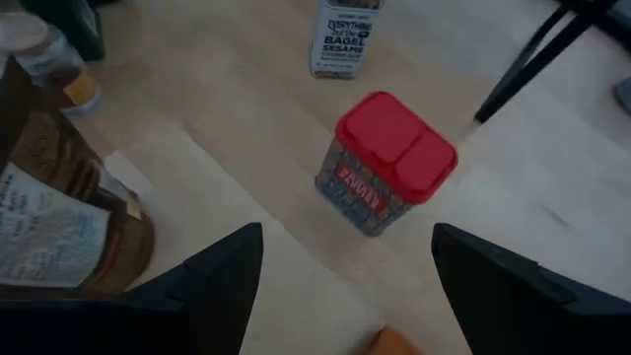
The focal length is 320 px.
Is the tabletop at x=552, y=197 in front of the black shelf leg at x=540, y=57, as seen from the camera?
No.
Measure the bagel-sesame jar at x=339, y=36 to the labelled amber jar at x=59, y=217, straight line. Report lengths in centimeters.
22 centimeters.
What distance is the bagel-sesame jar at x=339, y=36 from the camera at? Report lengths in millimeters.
258 millimeters.
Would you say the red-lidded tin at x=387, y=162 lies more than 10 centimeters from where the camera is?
Yes.
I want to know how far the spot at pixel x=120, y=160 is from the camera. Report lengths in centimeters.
23 centimeters.
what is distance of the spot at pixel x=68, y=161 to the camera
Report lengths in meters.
0.14 meters.
